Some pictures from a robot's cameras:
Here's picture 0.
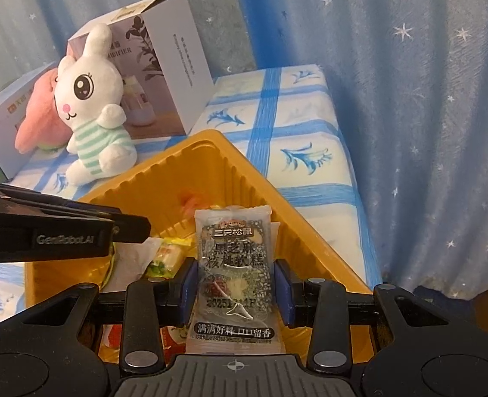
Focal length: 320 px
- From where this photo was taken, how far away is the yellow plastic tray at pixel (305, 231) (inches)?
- 7.8in from the camera.
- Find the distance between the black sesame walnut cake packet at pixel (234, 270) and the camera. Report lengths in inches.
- Roughly 5.5in from the viewpoint.
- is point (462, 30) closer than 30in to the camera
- yes
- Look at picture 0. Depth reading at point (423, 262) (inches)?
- Close to 29.2in.
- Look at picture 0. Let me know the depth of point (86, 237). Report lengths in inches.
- Looks like 5.3in.
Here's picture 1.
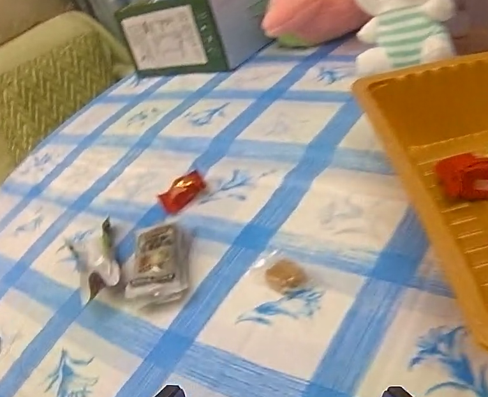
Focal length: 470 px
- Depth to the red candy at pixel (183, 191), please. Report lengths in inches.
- 17.2in from the camera.
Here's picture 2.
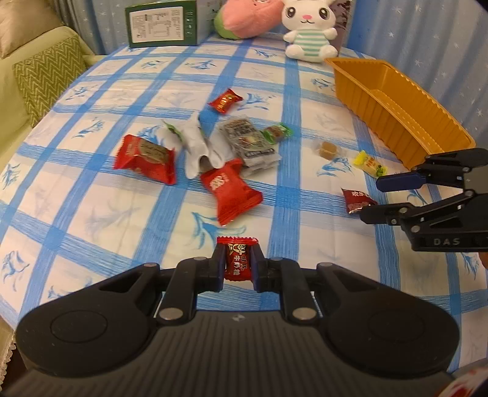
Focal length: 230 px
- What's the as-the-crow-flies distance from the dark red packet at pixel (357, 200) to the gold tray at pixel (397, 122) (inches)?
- Straight line: 5.4in.
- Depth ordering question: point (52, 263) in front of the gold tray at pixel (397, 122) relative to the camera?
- yes
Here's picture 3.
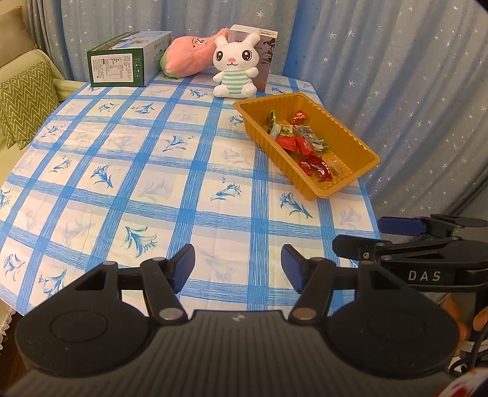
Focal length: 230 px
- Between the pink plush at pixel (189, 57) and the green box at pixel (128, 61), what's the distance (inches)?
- roughly 7.1in
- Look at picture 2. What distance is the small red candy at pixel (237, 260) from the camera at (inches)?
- Roughly 5.2in.
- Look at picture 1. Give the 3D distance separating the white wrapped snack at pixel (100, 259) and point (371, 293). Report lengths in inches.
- approx 8.7in
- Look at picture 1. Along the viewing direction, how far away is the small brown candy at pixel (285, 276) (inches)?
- Looks like 12.5in.
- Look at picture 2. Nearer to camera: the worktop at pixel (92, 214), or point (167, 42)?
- The worktop at pixel (92, 214) is in front.
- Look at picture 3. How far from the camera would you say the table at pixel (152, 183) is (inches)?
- Somewhere near 14.9in.
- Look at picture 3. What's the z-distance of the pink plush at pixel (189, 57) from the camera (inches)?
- I'd say 22.6in.
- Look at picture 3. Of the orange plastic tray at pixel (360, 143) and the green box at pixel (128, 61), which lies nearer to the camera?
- The orange plastic tray, by the look of it.
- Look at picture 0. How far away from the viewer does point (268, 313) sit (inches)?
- The camera is 5.1in from point (268, 313).
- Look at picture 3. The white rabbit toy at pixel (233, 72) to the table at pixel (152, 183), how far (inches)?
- Roughly 14.3in in a straight line.
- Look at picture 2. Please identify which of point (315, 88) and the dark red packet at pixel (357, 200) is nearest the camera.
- The closer one is the dark red packet at pixel (357, 200).
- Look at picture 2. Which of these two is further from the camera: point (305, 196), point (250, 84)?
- I'd go with point (250, 84).
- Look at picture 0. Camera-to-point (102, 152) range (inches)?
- 13.7in.
